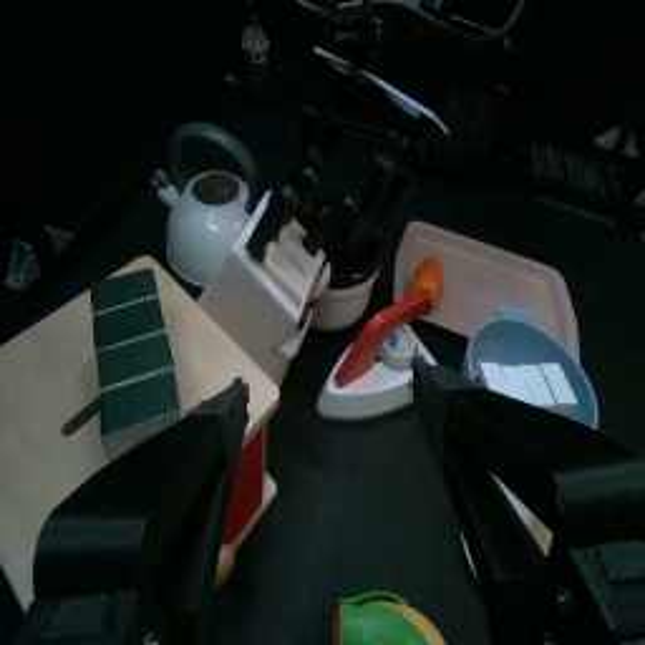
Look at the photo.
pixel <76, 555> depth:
68 mm
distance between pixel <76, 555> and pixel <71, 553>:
1 mm
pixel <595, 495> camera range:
72 mm
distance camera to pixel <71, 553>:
68 mm
